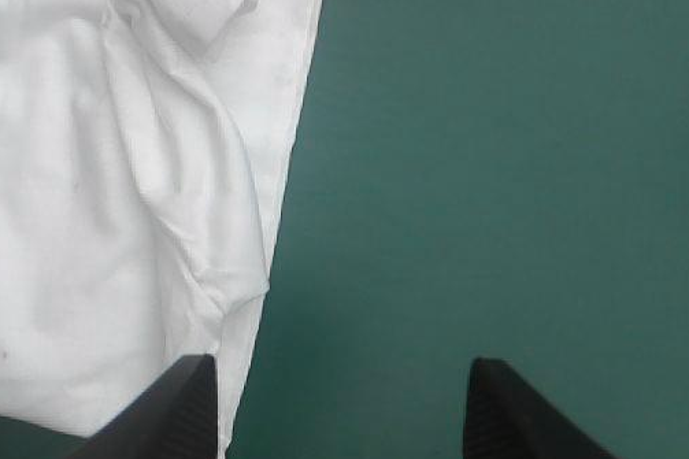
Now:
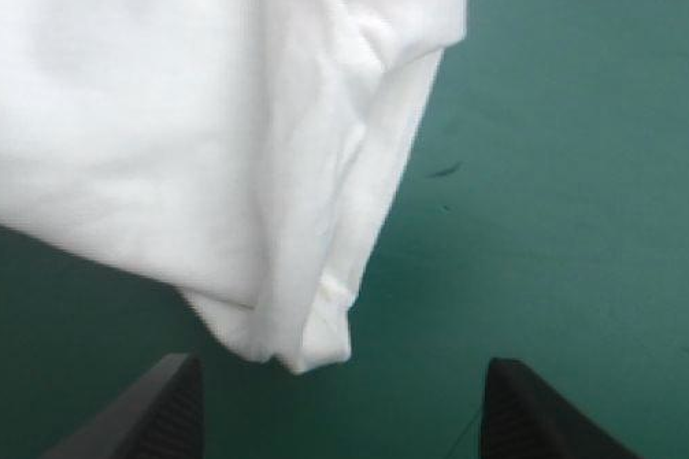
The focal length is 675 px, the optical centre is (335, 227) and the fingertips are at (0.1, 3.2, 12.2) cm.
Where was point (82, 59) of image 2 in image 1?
[60, 322]
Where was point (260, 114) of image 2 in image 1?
[161, 341]
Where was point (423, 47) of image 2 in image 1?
[244, 300]
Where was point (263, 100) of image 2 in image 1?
[162, 334]
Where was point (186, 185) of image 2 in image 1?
[122, 384]
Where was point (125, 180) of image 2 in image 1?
[86, 385]
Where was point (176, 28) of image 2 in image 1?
[112, 299]
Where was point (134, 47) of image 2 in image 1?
[89, 311]
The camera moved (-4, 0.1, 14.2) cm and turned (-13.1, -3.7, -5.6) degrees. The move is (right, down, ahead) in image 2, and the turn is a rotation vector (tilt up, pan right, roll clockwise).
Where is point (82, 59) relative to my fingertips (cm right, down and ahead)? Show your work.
Match in image 1: (60, 322)
Lens distortion: small
Corrected for the turn = (60, 322) rotated by (13.1, 3.7, 5.6) degrees = (110, 142)
Disparity in y = 142 − 59 = 83 px
Pixels from centre = 142 − 227 = -85 px
Depth = (focal length × move down − pixels from centre × move ahead) ÷ disparity = (675 × 0.1 − (-85) × 14.2) ÷ 83 = (67.5 − (-1207)) ÷ 83 = 1274.5 ÷ 83 = 15.4 cm
Right of the camera = (x − centre x) × depth ÷ focal length = (82 − 335) × 15.4 ÷ 675 = -5.8 cm
Down from the camera = (y − centre y) × depth ÷ focal length = (59 − 227) × 15.4 ÷ 675 = -3.8 cm
From the fingertips = (right, down, depth) − fingertips = (-5.8, -3.8, 15.4) − (0.1, 3.2, 12.2) = (-5.9, -7.0, 3.2) cm
Between the fingers? no
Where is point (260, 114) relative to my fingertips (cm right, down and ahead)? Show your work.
Match in image 1: (161, 341)
Lens distortion: small
Corrected for the turn = (161, 341) rotated by (13.1, 3.7, 5.6) degrees = (206, 170)
Disparity in y = 170 − 114 = 56 px
Pixels from centre = 170 − 227 = -57 px
Depth = (focal length × move down − pixels from centre × move ahead) ÷ disparity = (675 × 0.1 − (-57) × 14.2) ÷ 56 = (67.5 − (-809.4)) ÷ 56 = 876.9 ÷ 56 = 15.7 cm
Right of the camera = (x − centre x) × depth ÷ focal length = (260 − 335) × 15.7 ÷ 675 = -1.7 cm
Down from the camera = (y − centre y) × depth ÷ focal length = (114 − 227) × 15.7 ÷ 675 = -2.6 cm
From the fingertips = (right, down, depth) − fingertips = (-1.7, -2.6, 15.7) − (0.1, 3.2, 12.2) = (-1.8, -5.8, 3.5) cm
Between the fingers? no
